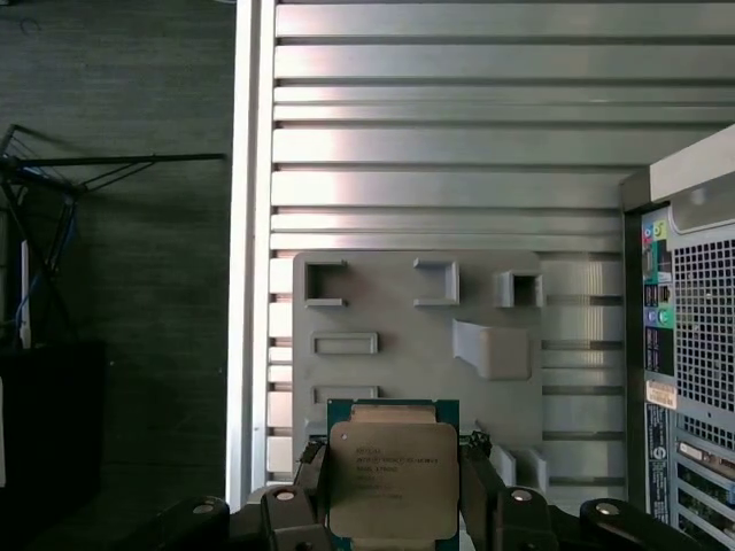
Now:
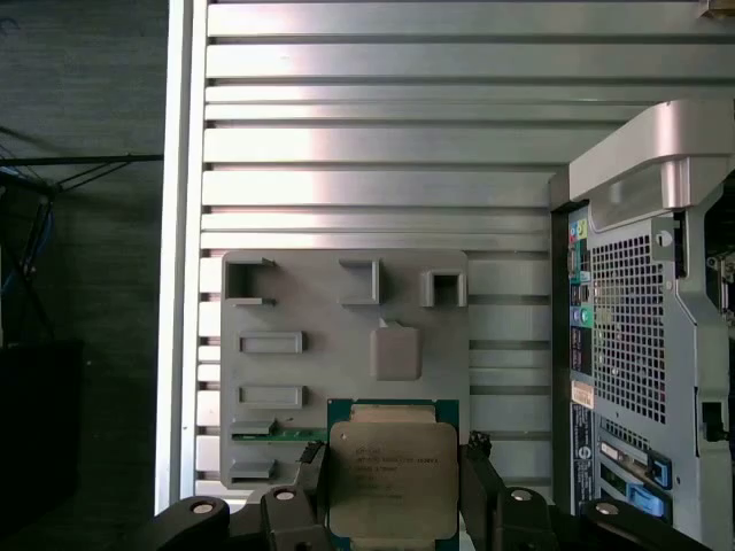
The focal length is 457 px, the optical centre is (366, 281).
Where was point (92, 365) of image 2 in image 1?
[115, 366]
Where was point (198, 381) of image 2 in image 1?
[268, 382]
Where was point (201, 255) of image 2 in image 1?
[271, 256]
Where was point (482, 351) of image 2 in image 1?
[552, 352]
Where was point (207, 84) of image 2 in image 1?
[275, 84]
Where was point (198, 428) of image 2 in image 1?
[268, 429]
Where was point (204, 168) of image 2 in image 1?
[273, 168]
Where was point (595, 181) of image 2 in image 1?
[684, 184]
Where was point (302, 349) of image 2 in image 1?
[377, 350]
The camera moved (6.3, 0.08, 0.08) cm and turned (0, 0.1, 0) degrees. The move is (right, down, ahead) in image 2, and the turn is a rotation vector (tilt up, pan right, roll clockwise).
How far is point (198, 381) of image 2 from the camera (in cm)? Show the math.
Same point in image 1: (268, 382)
Lens distortion: small
With the camera's turn undone = (268, 382) rotated by (0, -0.1, 0) degrees = (267, 382)
Disparity in x = 267 - 198 = 69 px
Pixels from centre = 267 - 366 = -99 px
Depth = (focal length * move right - pixels from centre * move ahead) / disparity = (457 * 6.3 - (-99) * 0.08) / 69 = (2879.1 - (-7.92)) / 69 = 2887.02 / 69 = 41.8 cm
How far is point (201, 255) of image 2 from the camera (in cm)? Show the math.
Same point in image 1: (271, 256)
Lens distortion: small
With the camera's turn undone = (271, 256) rotated by (0, -0.1, 0) degrees = (270, 256)
Disparity in x = 270 - 201 = 69 px
Pixels from centre = 270 - 366 = -96 px
Depth = (focal length * move right - pixels from centre * move ahead) / disparity = (457 * 6.3 - (-96) * 0.08) / 69 = (2879.1 - (-7.68)) / 69 = 2886.78 / 69 = 41.8 cm
